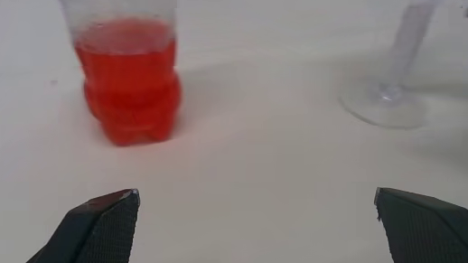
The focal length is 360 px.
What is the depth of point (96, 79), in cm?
19.5
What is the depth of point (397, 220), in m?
0.093
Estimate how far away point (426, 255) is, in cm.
7.8
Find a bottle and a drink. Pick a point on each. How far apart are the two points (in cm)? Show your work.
Bottle: pixel (142, 90), depth ~ 20.2 cm
Drink: pixel (126, 54), depth ~ 18.5 cm
Gap across the image ~ 1.6 cm
Depth gap = 20.2 - 18.5 = 1.7 cm
Total distance = sqrt(gap across the image**2 + depth gap**2) = sqrt(1.6**2 + 1.7**2) = 2.3 cm
